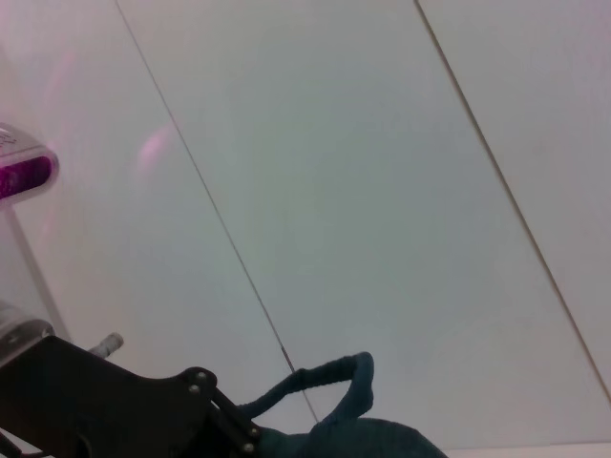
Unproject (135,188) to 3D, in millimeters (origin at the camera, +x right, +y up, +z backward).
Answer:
(-274, 67, -897)

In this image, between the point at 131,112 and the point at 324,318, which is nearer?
the point at 324,318

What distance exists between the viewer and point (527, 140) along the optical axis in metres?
0.447

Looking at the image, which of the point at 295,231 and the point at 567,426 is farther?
the point at 295,231

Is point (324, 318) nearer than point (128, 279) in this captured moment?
Yes

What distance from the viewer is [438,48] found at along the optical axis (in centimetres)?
47.2

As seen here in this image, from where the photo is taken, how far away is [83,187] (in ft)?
3.333

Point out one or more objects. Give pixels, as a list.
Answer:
- upright handle (359,389)

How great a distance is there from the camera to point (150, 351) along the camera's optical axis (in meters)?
1.046

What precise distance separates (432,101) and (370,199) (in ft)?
0.399

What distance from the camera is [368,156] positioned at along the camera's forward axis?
0.558 meters

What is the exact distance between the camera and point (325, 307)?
0.675 metres

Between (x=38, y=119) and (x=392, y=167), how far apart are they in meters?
0.770

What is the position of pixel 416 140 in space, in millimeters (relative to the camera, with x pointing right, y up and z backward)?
(93, 81, -515)

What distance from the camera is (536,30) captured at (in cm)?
41.9

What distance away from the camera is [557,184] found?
0.443m

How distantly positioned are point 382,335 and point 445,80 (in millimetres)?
279

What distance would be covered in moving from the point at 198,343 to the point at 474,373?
0.493 metres
